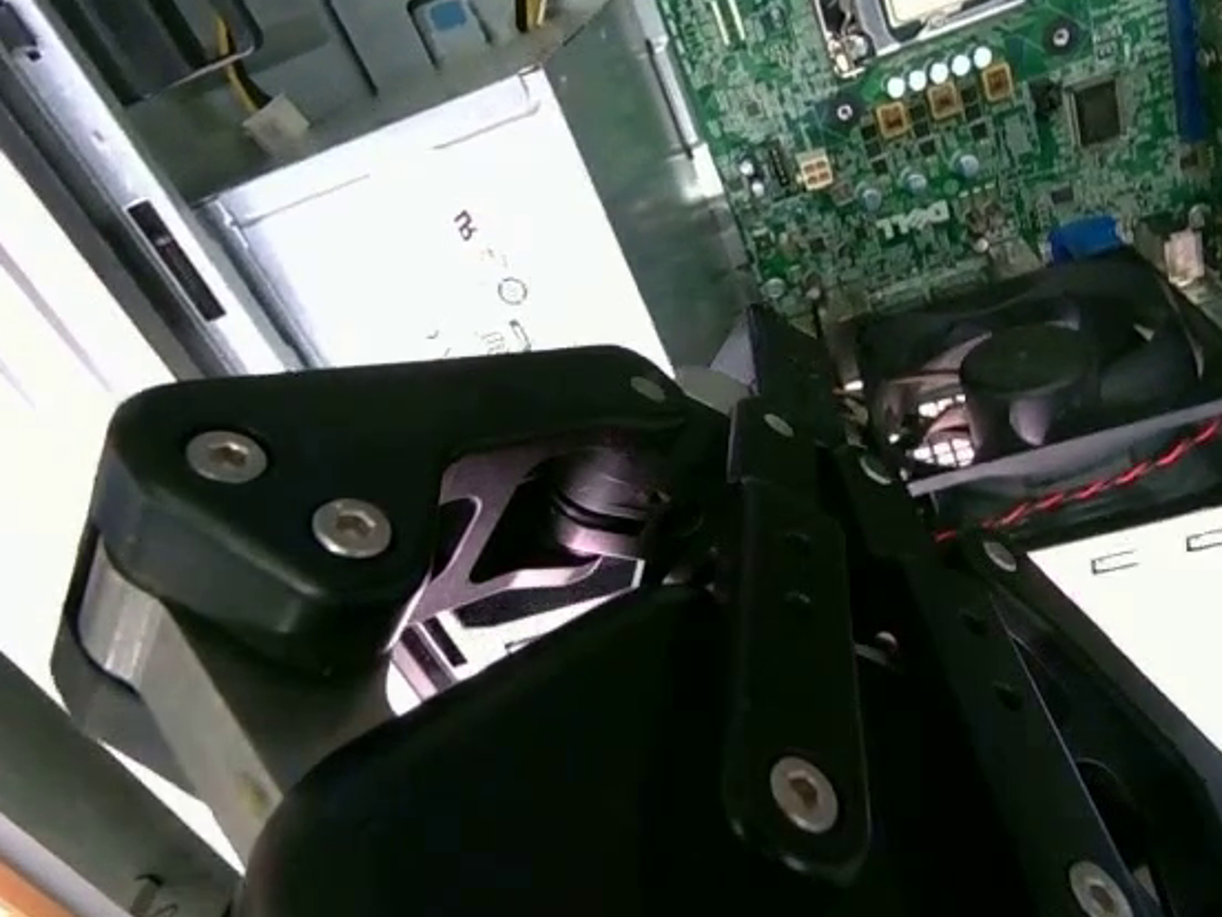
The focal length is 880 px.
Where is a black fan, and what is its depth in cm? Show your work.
Location: (1070, 371)
Edges: (881, 435), (1206, 320)
Size in the image = √((1206 - 881)² + (435 - 320)²) = 345 px
Actual size ≈ 9.4 cm
Depth = focal length · actual size / size in the image = 880 · 9.4 / 345 = 24.0 cm
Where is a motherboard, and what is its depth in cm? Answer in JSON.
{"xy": [953, 89], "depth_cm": 29.5}
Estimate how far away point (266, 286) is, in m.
0.19
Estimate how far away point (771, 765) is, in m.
0.07
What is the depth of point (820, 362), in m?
0.15
